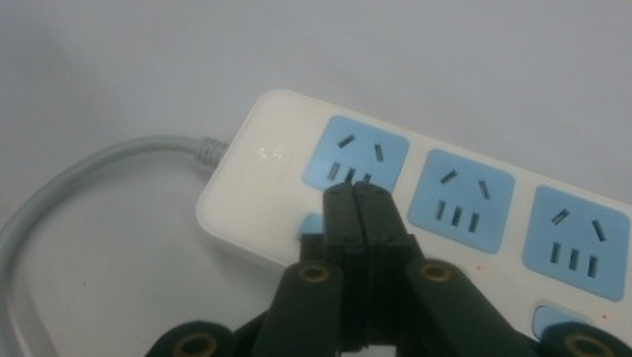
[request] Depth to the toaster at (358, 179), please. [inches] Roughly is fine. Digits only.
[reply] no toaster in this image
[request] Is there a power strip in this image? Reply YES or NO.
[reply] YES
